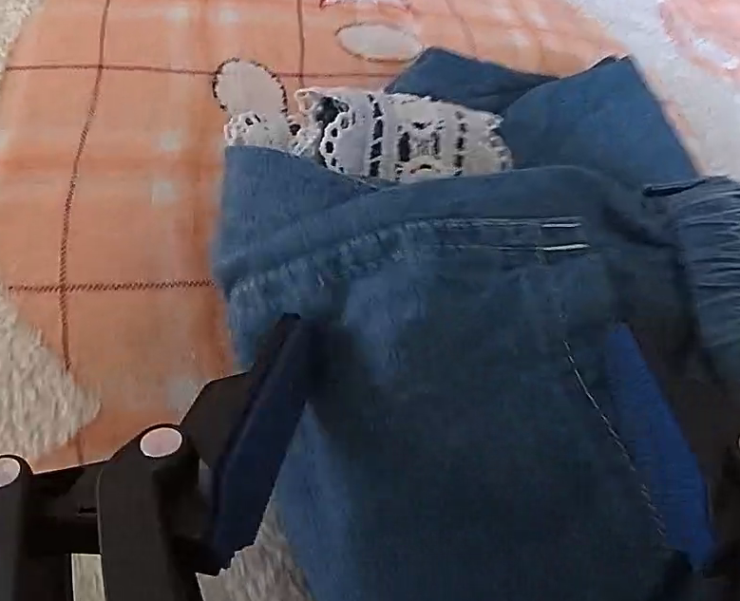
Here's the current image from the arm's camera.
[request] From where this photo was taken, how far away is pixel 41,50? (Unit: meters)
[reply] roughly 0.166 meters
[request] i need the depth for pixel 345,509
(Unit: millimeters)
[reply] roughly 112 millimeters
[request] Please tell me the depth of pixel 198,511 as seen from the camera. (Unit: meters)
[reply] roughly 0.074 meters
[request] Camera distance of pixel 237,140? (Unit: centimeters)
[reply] roughly 14.1 centimeters
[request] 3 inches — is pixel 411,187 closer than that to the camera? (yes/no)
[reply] no
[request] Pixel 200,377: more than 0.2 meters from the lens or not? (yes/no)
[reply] no
